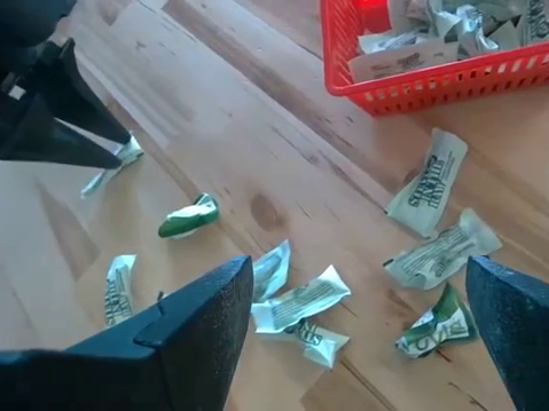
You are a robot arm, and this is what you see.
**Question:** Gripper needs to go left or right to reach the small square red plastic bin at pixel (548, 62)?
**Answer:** right

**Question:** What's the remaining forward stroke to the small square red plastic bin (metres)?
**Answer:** 0.107 meters

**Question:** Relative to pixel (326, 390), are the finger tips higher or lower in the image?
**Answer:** higher

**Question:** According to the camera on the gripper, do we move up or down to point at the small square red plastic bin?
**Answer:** up

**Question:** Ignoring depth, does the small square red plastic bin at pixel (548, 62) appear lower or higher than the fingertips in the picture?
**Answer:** higher

